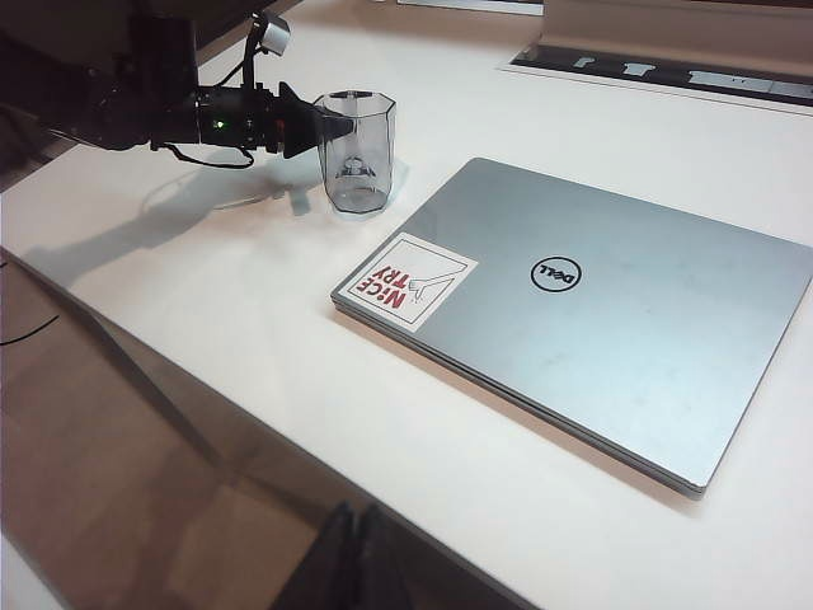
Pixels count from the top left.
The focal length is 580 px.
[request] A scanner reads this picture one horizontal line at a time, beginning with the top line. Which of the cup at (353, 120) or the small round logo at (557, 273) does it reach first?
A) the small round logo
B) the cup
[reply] B) the cup
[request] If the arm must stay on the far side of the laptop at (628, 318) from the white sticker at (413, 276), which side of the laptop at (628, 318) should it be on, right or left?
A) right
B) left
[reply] A) right
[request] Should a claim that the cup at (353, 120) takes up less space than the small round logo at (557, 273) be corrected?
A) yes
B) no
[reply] A) yes
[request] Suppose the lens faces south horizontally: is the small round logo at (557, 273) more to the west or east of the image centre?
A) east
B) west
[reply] B) west
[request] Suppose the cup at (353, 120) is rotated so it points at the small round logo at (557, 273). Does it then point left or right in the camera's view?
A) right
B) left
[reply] A) right
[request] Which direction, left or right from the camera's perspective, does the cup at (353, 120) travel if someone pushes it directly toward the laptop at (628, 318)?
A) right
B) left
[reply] A) right
